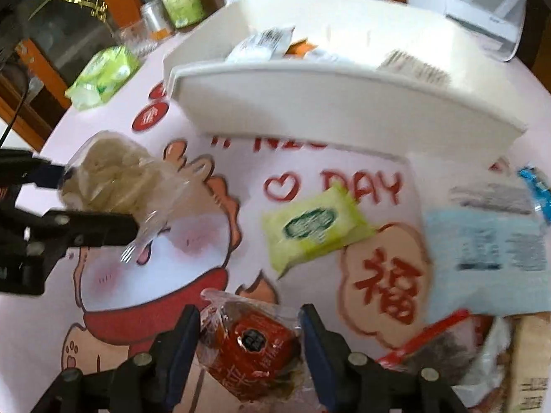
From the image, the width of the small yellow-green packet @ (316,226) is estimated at 40 mm.
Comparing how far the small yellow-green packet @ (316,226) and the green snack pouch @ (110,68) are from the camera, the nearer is the small yellow-green packet.
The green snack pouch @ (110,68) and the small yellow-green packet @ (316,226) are 474 mm apart.
